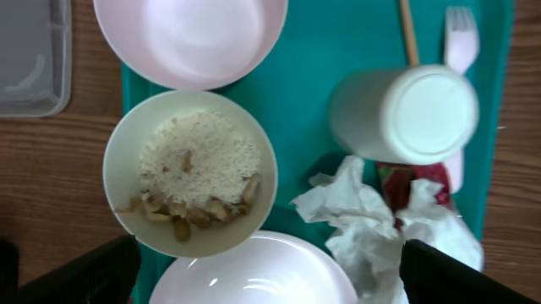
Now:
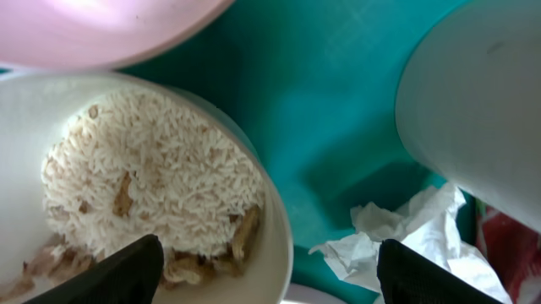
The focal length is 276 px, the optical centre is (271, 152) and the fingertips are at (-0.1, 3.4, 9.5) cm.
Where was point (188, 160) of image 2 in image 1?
[223, 144]
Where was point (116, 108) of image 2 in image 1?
[186, 118]
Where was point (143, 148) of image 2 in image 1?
[199, 138]
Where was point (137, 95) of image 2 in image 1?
[198, 112]
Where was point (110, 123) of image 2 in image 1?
[182, 126]
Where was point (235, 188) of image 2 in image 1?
[246, 161]
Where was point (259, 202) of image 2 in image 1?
[258, 170]
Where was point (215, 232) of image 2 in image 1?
[234, 186]
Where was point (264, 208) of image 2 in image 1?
[261, 174]
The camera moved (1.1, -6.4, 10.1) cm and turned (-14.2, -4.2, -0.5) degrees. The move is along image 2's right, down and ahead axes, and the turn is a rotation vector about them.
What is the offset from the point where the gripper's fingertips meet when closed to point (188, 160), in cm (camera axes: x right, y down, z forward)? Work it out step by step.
Match in image 1: (223, 144)
Lens distortion: small
Corrected for the turn = (223, 144) rotated by (14.2, 4.2, 0.5) degrees = (243, 74)
Shift in y = 74 - 160 = -86 px
Pixels from centre = 74 - 152 = -78 px
Depth = (focal length * move down - pixels from centre * move ahead) / shift = (276 * (-6.4) - (-78) * 10.1) / (-86) = (-1766.4 - (-787.8)) / (-86) = -978.6 / (-86) = 11.4 cm
Right of the camera = (x - centre x) * depth / focal length = (188 - 271) * 11.4 / 276 = -3.4 cm
Down from the camera = (y - centre y) * depth / focal length = (160 - 152) * 11.4 / 276 = 0.3 cm
From the fingertips = (right, down, depth) - fingertips = (-3.4, 0.3, 11.4) - (-0.1, 3.4, 9.5) = (-3.3, -3.1, 1.9) cm
Between the fingers? no
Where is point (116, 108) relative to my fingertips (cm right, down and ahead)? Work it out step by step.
Match in image 1: (186, 118)
Lens distortion: small
Corrected for the turn = (186, 118) rotated by (14.2, 4.2, 0.5) degrees = (204, 46)
Shift in x = 204 - 116 = 88 px
Pixels from centre = 204 - 271 = -67 px
Depth = (focal length * move right - pixels from centre * move ahead) / shift = (276 * 1.1 - (-67) * 10.1) / 88 = (303.6 - (-676.7)) / 88 = 980.3 / 88 = 11.1 cm
Right of the camera = (x - centre x) * depth / focal length = (116 - 271) * 11.1 / 276 = -6.2 cm
Down from the camera = (y - centre y) * depth / focal length = (108 - 152) * 11.1 / 276 = -1.8 cm
From the fingertips = (right, down, depth) - fingertips = (-6.2, -1.8, 11.1) - (-0.1, 3.4, 9.5) = (-6.1, -5.2, 1.6) cm
Between the fingers? no
